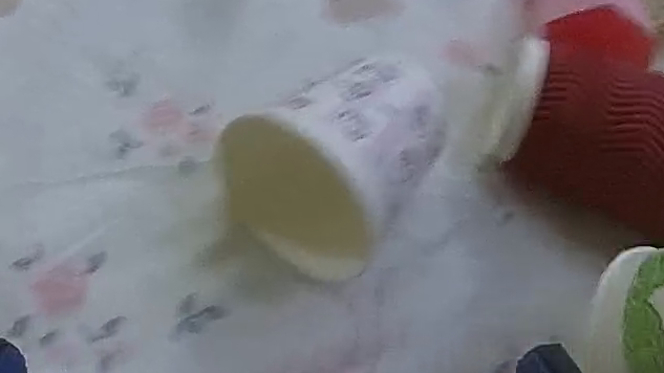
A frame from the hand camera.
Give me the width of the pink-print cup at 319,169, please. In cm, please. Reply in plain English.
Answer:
From the image, the width of the pink-print cup at 319,169 is estimated at 5.8 cm.
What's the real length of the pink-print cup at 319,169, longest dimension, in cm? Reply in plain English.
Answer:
Tip to tip, the pink-print cup at 319,169 measures about 8.5 cm.
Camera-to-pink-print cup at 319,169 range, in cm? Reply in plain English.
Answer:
The z-distance from the camera to the pink-print cup at 319,169 is 20.7 cm.
